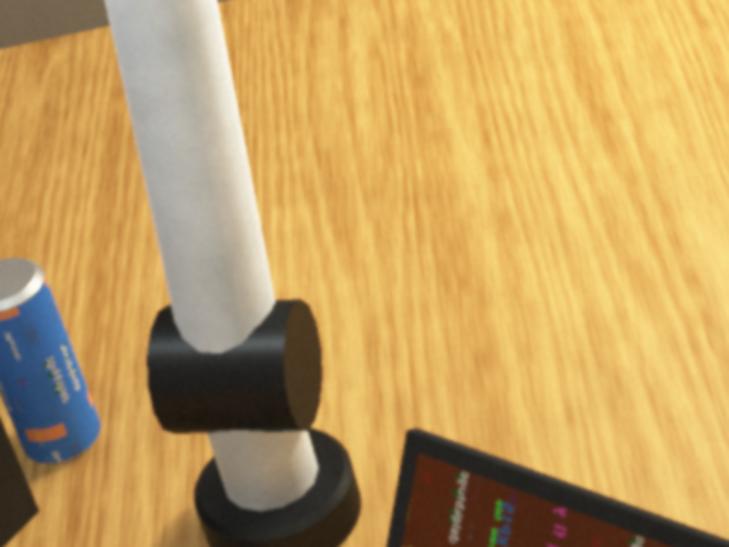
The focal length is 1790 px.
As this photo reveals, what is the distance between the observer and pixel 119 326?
1.257 meters

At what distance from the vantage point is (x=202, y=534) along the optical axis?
1073 mm

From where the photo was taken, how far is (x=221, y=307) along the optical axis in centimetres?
95.5

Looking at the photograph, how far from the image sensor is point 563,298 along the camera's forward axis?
118.3 centimetres

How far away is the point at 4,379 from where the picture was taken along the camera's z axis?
3.631 ft

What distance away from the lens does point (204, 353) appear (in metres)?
0.968

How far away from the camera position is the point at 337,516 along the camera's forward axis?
102.8cm
